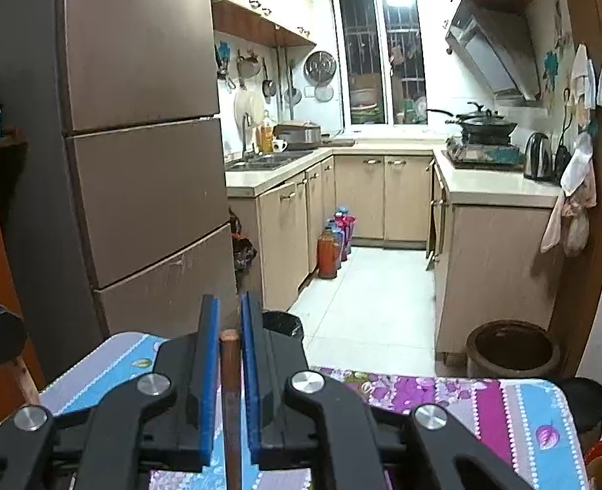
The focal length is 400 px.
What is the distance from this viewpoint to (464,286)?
4.987 feet

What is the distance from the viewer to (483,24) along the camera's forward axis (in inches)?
64.12

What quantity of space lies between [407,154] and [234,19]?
155.3 centimetres

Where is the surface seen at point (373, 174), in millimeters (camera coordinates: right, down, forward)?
(552, -512, 2911)

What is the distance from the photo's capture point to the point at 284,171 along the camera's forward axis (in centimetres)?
200.2

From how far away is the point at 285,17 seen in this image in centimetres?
231.7

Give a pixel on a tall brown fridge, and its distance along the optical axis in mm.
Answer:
(139,147), 854 mm

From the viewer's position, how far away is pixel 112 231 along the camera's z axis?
808 millimetres

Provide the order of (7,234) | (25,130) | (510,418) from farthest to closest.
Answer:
(7,234) > (25,130) > (510,418)

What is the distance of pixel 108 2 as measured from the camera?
0.683 metres

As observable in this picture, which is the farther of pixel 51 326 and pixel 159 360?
pixel 51 326

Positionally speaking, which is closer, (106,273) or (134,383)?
(134,383)

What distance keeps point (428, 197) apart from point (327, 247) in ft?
2.864

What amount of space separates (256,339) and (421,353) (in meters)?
1.881

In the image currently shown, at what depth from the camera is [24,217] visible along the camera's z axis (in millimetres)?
840

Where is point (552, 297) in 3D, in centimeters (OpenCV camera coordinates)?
(106.7, 23.7, 141.3)

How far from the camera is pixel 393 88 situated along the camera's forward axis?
3.200 m

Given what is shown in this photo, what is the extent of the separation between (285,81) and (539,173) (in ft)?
7.721
